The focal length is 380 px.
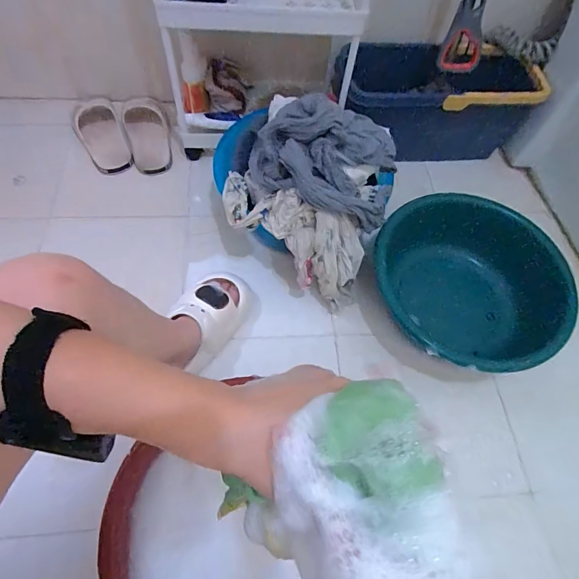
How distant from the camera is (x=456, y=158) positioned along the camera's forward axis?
102.4 cm

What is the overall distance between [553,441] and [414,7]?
3.317 ft

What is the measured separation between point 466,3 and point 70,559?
1175 mm

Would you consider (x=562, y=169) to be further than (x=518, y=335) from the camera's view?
Yes

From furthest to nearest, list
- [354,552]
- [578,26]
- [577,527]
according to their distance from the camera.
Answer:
1. [578,26]
2. [577,527]
3. [354,552]

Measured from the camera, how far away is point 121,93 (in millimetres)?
1116

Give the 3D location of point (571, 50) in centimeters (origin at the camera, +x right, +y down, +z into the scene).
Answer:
(60.4, -51.2, 82.4)

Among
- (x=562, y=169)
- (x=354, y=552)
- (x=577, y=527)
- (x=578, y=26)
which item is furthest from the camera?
(x=562, y=169)

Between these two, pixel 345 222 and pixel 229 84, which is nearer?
pixel 345 222

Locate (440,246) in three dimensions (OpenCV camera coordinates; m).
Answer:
(0.288, -0.081, 0.736)

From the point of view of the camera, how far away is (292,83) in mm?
922

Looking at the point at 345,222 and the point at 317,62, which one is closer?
the point at 345,222

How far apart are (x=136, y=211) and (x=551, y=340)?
86.9cm

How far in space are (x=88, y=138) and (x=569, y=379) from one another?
3.852ft

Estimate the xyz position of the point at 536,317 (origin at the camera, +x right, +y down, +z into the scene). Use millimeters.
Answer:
(436, 49, 680)

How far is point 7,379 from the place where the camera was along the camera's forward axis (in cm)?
20.9

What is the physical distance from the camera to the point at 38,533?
587mm

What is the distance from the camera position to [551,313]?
0.670 meters

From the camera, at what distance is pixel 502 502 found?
68.9 cm

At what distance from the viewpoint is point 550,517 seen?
2.165 feet

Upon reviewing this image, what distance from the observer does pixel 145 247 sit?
87.3 centimetres

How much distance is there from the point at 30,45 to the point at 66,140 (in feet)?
0.885

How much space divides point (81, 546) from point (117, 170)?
0.754 meters
